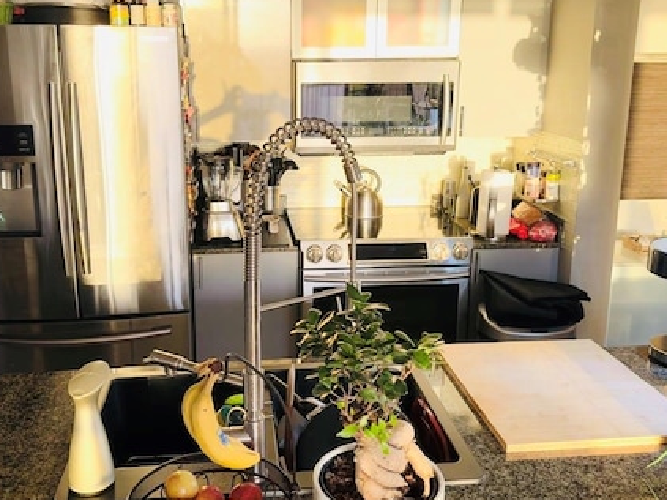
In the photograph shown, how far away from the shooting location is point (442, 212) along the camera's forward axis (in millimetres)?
3713

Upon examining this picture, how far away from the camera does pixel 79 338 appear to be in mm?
2883

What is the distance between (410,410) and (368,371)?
64 centimetres

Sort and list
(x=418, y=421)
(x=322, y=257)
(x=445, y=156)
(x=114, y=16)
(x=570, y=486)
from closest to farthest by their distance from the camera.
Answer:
(x=570, y=486) → (x=418, y=421) → (x=114, y=16) → (x=322, y=257) → (x=445, y=156)

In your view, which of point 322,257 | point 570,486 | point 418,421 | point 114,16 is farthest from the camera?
point 322,257

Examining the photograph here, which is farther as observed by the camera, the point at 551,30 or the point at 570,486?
the point at 551,30

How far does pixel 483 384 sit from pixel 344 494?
0.60m

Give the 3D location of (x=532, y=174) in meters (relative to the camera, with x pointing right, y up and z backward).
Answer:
(0.94, 0.36, -3.42)

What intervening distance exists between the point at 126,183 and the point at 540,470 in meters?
1.93

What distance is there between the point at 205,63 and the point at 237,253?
2.87 feet

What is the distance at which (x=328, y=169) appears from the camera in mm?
3709

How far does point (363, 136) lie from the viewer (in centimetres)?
331

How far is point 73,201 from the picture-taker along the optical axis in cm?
272

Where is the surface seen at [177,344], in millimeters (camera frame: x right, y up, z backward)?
(-665, -401, -3025)

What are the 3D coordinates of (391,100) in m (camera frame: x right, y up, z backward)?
(0.27, 0.69, -3.28)

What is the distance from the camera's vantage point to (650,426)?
1.53 meters

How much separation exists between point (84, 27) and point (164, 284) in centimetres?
105

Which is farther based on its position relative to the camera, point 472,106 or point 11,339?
point 472,106

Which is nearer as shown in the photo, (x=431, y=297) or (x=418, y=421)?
(x=418, y=421)

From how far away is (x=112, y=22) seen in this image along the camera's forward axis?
2670 millimetres

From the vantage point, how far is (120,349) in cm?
294

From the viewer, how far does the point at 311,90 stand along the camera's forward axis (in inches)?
127

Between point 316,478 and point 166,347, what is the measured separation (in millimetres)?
1914
